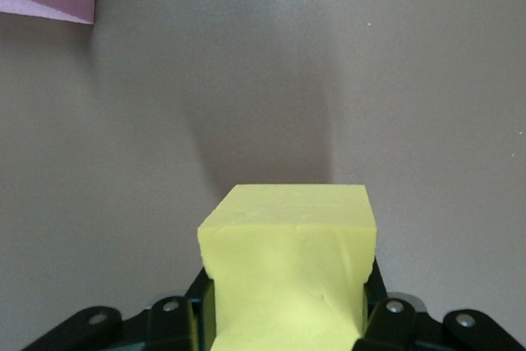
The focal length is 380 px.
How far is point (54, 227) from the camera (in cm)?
22.9
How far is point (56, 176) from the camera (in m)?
0.225
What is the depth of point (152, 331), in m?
0.101
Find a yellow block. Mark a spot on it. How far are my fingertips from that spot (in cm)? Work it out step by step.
Where the fingertips would meet: pixel (292, 286), depth: about 16.4 cm
Yellow block: pixel (288, 250), depth: about 13.1 cm
Forward = object depth - fingertip depth = 13.1 - 16.4 = -3.3 cm
Right of the fingertips: about 0.1 cm
Down from the fingertips: about -2.5 cm
Distance = sqrt(forward^2 + right^2 + down^2) = sqrt((-3.3)^2 + 0.1^2 + (-2.5)^2) = 4.1 cm
